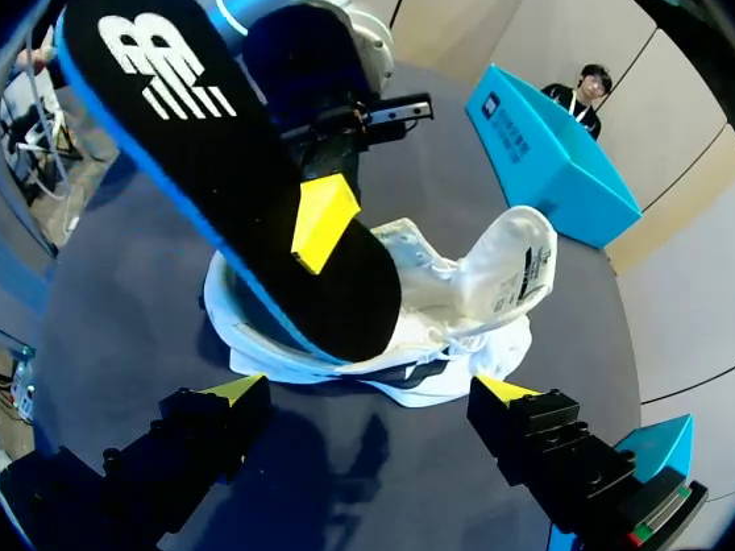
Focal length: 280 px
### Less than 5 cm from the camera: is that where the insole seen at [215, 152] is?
nope

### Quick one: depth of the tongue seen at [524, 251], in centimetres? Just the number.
14.1

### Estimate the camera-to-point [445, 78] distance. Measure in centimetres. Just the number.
65.4

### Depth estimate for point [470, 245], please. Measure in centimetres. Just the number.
34.2

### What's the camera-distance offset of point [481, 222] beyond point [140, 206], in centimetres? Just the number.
12.3

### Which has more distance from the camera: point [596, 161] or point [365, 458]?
point [596, 161]

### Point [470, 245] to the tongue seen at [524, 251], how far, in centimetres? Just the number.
20.6

